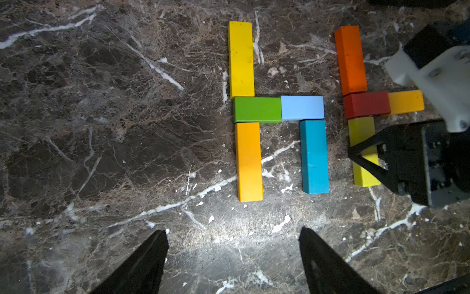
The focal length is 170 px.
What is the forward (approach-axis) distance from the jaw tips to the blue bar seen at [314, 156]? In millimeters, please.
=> About 122 mm
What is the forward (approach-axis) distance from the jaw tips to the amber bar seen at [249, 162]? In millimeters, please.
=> About 108 mm
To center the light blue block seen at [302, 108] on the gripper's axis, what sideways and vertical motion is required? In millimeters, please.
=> Right 94 mm, up 28 mm
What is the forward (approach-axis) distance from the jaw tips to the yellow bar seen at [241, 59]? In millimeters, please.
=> About 167 mm
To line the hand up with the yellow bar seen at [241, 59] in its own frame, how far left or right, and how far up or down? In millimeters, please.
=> Right 14 mm, up 82 mm
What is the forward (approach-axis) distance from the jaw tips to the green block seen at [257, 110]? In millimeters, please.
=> About 139 mm
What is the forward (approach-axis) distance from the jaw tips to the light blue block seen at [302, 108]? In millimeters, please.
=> About 149 mm
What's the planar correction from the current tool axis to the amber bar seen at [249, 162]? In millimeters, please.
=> Right 22 mm, down 24 mm
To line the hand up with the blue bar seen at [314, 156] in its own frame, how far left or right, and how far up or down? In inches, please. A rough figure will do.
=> Right 4 in, down 1 in
